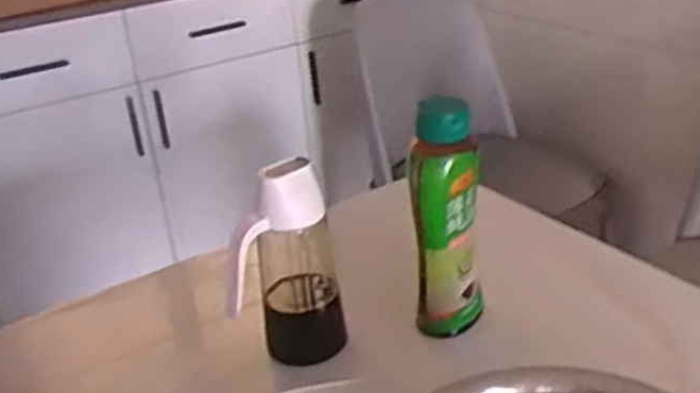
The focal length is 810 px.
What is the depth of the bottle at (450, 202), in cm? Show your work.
Endpoints: (443, 96), (447, 337)
True size ≈ 24.7 cm
Size in the image = √((447 - 443)² + (337 - 96)²) = 241 px
Depth = focal length · true size / size in the image = 810 · 24.7 / 241 = 83.0 cm
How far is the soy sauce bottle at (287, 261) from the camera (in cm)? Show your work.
Endpoints: (269, 164), (304, 366)
True size ≈ 20.7 cm
Size in the image = √((304 - 269)² + (366 - 164)²) = 205 px
Depth = focal length · true size / size in the image = 810 · 20.7 / 205 = 81.8 cm
